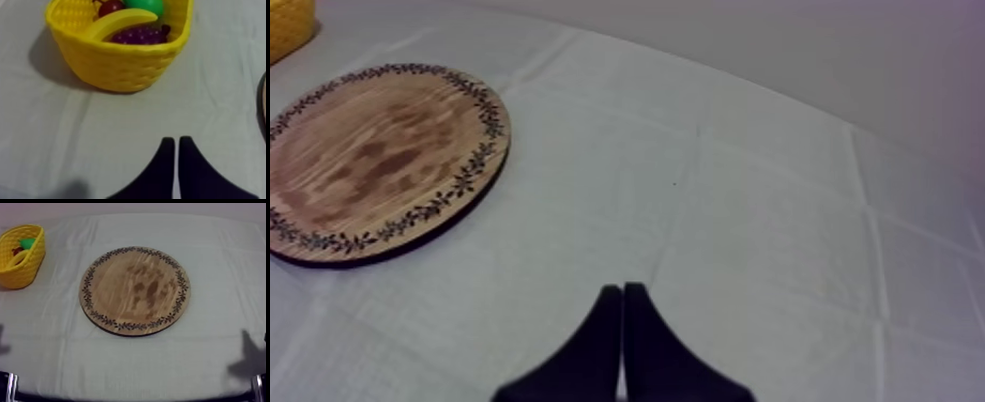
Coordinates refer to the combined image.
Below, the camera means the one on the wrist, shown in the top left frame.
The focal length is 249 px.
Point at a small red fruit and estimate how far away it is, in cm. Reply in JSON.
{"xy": [110, 6], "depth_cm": 42.0}
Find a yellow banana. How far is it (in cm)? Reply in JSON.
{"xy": [116, 22], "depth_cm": 37.9}
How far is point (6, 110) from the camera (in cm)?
31.9
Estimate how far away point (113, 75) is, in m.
0.326
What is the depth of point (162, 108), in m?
0.365
